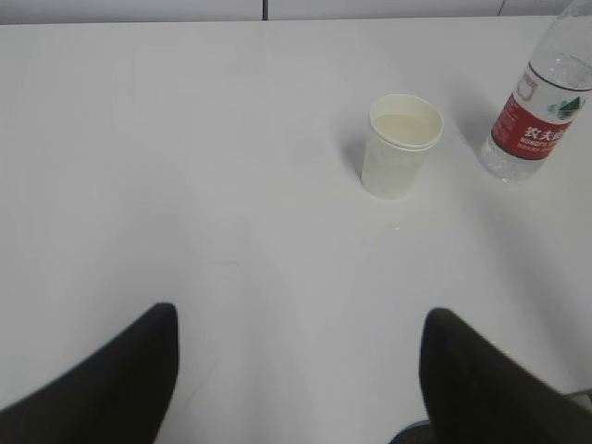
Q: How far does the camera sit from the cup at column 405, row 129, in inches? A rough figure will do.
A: Somewhere near 17 inches.
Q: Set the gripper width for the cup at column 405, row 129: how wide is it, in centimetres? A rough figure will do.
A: About 6 centimetres across.
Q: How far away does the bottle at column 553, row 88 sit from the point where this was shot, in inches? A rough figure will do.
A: That's 16 inches.
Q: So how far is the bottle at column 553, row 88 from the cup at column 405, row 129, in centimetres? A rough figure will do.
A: Roughly 13 centimetres in a straight line.
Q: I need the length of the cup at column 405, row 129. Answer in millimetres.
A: It measures roughly 105 millimetres.
